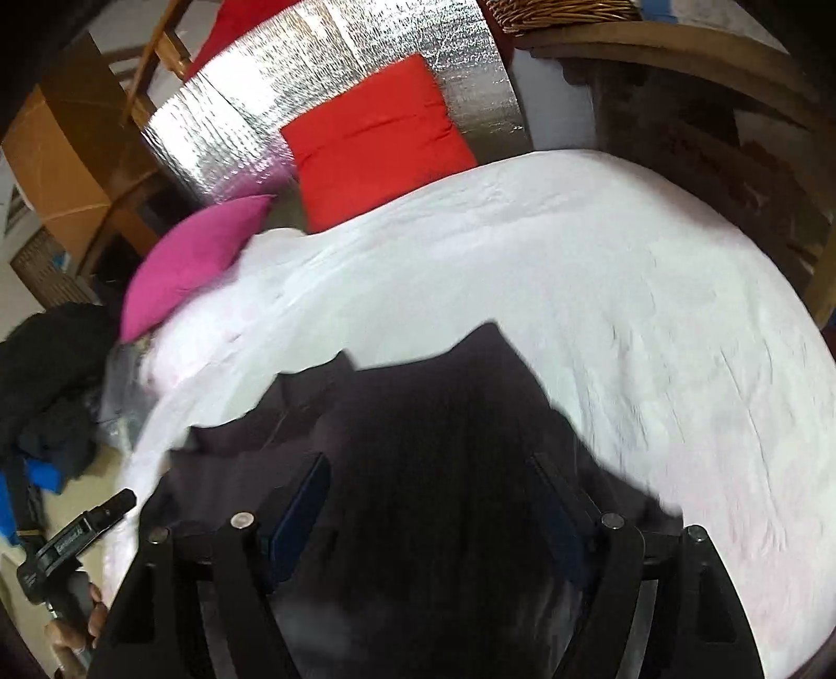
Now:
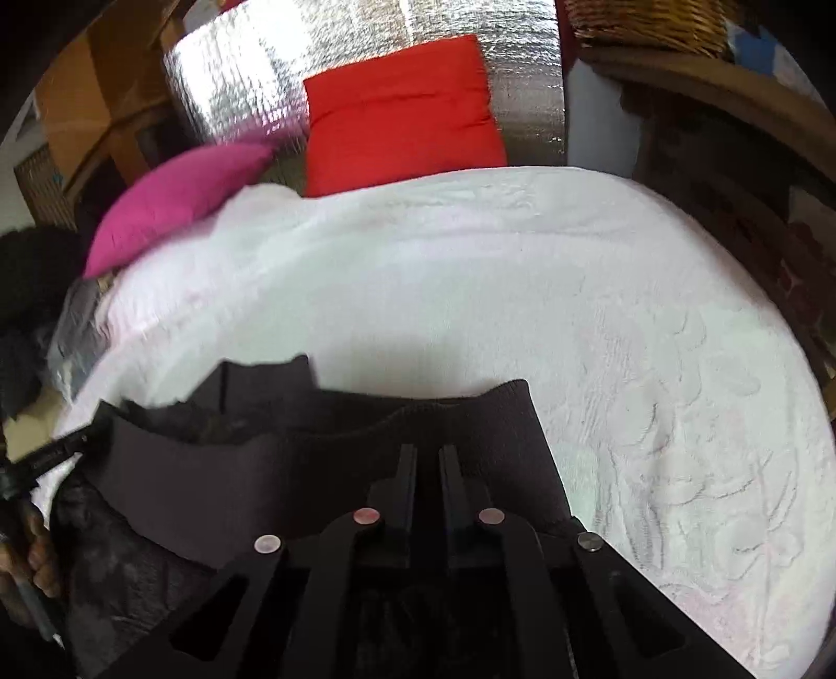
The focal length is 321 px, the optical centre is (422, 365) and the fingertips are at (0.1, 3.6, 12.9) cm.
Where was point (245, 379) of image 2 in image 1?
[301, 381]
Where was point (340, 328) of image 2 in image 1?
[370, 328]
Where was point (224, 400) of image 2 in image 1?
[287, 400]
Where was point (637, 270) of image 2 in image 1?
[592, 229]
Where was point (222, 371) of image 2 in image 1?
[281, 380]
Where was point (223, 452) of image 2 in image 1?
[298, 442]
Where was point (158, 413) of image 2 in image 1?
[231, 427]
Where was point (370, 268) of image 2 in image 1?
[384, 279]
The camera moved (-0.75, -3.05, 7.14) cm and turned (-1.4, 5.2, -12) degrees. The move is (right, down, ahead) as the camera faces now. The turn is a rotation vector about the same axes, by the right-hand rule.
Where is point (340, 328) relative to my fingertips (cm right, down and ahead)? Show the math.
In image 1: (370, 328)
Lens distortion: small
Without the rotation = (370, 328) rotated by (1.4, -5.2, 12) degrees = (349, 306)
Parallax in y = 306 - 328 = -22 px
Pixels from centre = 306 - 365 = -59 px
Depth = (focal length · move down - pixels from centre · move ahead) / parallax = (321 · (-3.05) - (-59) · 7.14) / (-22) = (-979.05 - (-421.26)) / (-22) = -557.79 / (-22) = 25.4 cm
Right of the camera ≈ -6.7 cm
Down from the camera ≈ -3.0 cm
Offset = (right, down, depth) - fingertips = (-6.7, -3.0, 25.4) - (0.1, 3.6, 12.9) = (-6.8, -6.6, 12.5) cm
Would closing now pinch that exact spot? no
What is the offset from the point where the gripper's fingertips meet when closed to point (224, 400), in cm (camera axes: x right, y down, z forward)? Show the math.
In image 1: (287, 400)
Lens distortion: too large to triangulate
Estimated depth ≈ 18.8 cm
Right of the camera ≈ -13.5 cm
Down from the camera ≈ 2.4 cm
Offset = (right, down, depth) - fingertips = (-13.5, 2.4, 18.8) - (0.1, 3.6, 12.9) = (-13.6, -1.2, 5.9) cm
Would closing now pinch that exact spot? no
